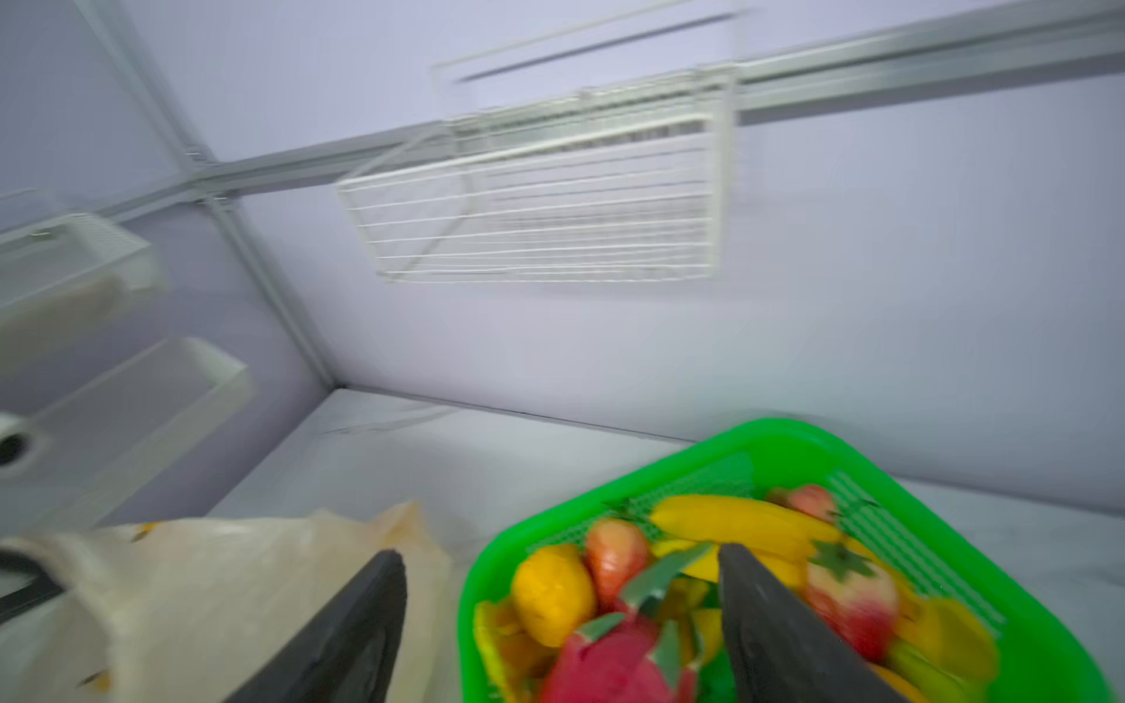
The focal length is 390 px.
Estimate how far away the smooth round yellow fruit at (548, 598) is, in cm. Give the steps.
Real size ≈ 6.3 cm
Opposite edges: (517, 612), (591, 580)
Size in the image = √((591 - 517)² + (612 - 580)²) = 81 px
Depth = focal length × real size / size in the image = 390 × 6.3 / 81 = 30.3 cm
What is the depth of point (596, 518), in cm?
37.6
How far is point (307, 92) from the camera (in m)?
0.453
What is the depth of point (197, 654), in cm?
21.8
